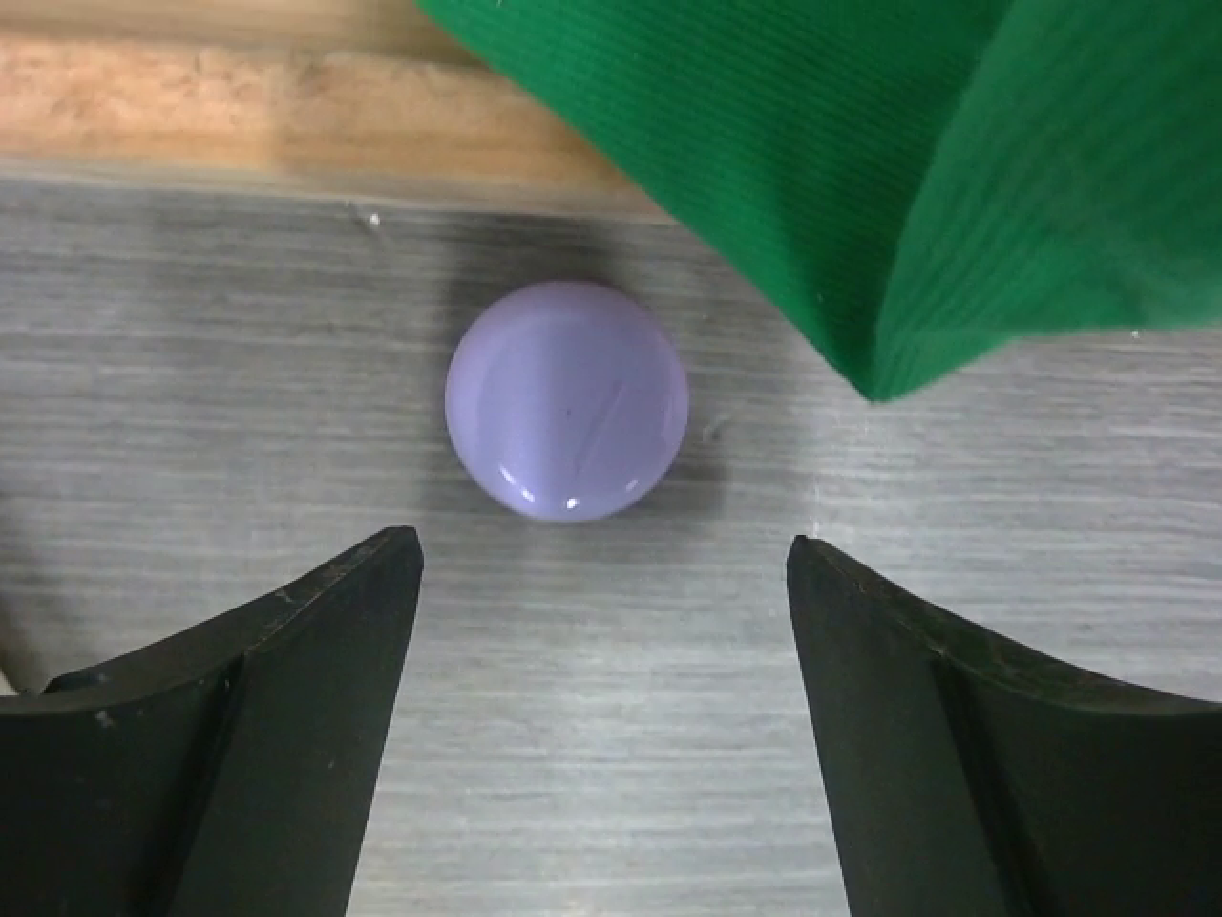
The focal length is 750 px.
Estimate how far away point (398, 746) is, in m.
0.18
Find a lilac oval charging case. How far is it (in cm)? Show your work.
Pixel: (566, 383)
Opposite edges: (445, 401), (688, 401)
Span in the image = 688 - 445 = 243 px
True span ~ 4.8 cm
Distance from the camera = focal length * true span / span in the image = 750 * 4.8 / 243 = 14.8 cm
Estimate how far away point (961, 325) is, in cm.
9.6
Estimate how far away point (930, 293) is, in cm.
9.4
